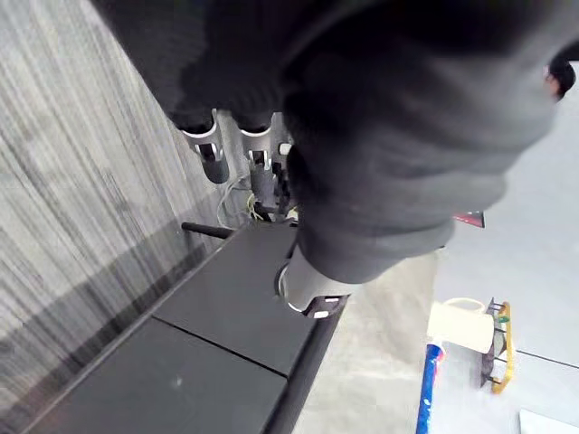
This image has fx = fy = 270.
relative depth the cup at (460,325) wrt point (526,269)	-62.5 cm
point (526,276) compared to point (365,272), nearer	Point (365,272)
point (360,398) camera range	38.8 cm
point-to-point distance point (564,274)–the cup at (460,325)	98.9 cm
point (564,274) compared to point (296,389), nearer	Point (296,389)
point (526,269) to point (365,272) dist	146.2 cm
